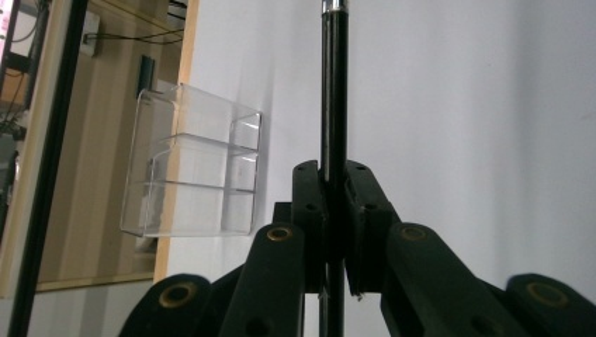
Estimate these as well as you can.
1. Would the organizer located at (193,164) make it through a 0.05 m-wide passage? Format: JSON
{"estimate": false}
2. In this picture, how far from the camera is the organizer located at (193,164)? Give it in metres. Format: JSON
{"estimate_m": 0.254}
